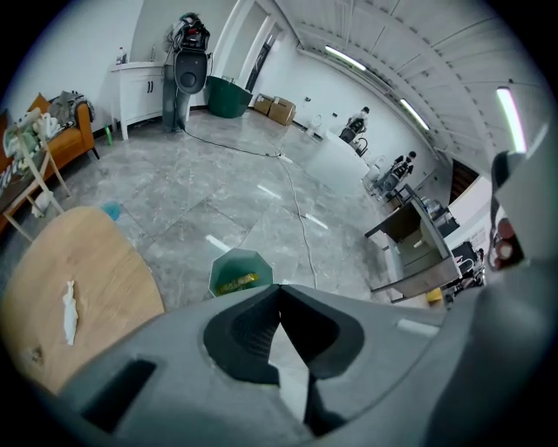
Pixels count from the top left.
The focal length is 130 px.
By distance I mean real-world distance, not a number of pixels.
Prompt: Work out how far pixel [328, 232] is from pixel [249, 126].
Response: about 7.7 ft

Prompt: Is pixel [328, 232] more than 2 ft from where the picture was taken?
Response: yes

Prompt: Of the two, pixel [249, 126] and pixel [379, 235], which one is farther back?
Response: pixel [249, 126]

Prompt: Find the real distance, not the image one, between pixel [261, 134] and pixel [379, 235].
Response: about 8.7 ft

Prompt: Is pixel [233, 120] nearer than 10 ft to the camera or not?
Response: yes

Prompt: How far back from the lens is pixel [282, 174]?
Response: about 5.0 ft

Prompt: what depth is pixel [261, 134] at
Response: about 6.9 ft

Prompt: What depth would a depth sensor at the camera report for pixel [313, 245]?
Response: about 3.4 ft

